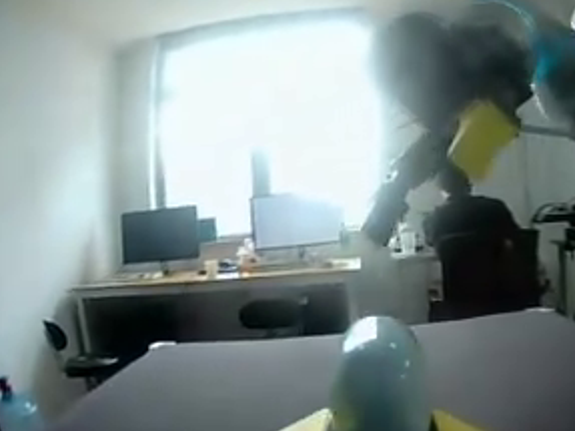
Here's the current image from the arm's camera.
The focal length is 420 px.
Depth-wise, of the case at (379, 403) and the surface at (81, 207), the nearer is the case at (379, 403).
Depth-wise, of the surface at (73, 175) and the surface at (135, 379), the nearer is the surface at (135, 379).
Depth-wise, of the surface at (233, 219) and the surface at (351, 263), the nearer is the surface at (351, 263).
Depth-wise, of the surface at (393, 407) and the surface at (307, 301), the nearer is the surface at (393, 407).
